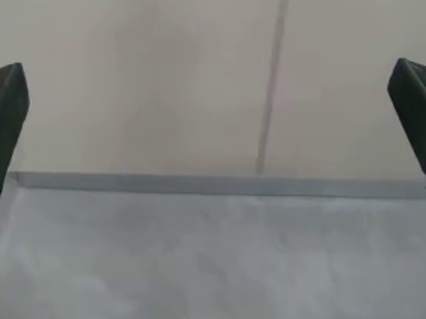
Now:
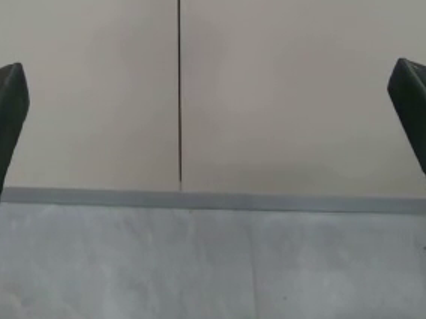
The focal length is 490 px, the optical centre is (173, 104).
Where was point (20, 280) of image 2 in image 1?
[102, 264]
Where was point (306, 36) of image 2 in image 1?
[401, 22]
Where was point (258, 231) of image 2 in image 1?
[327, 215]
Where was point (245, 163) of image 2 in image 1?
[325, 148]
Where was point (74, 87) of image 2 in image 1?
[172, 73]
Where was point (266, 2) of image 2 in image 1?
out of view
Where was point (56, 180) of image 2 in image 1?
[139, 166]
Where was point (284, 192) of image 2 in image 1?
[358, 176]
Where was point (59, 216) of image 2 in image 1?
[132, 203]
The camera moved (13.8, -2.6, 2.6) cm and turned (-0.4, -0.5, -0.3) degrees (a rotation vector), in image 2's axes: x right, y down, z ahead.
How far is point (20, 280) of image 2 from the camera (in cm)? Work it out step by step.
In image 1: (102, 264)
Lens distortion: small
Without the rotation = (102, 264) rotated by (0.4, 0.5, 0.3) degrees = (106, 260)
Disparity in x = 106 − 20 = 86 px
Pixels from centre = 106 − 173 = -67 px
Depth = (focal length × move right − pixels from centre × move ahead) / disparity = (490 × 13.8 − (-67) × 2.6) / 86 = (6762 − (-174.2)) / 86 = 6936.2 / 86 = 80.7 cm
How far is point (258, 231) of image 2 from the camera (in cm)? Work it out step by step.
In image 1: (327, 215)
Lens distortion: small
Without the rotation = (327, 215) rotated by (0.4, 0.5, 0.3) degrees = (331, 213)
Disparity in x = 331 − 258 = 73 px
Pixels from centre = 331 − 173 = 158 px
Depth = (focal length × move right − pixels from centre × move ahead) / disparity = (490 × 13.8 − 158 × 2.6) / 73 = (6762 − 410.8) / 73 = 6351.2 / 73 = 87.0 cm
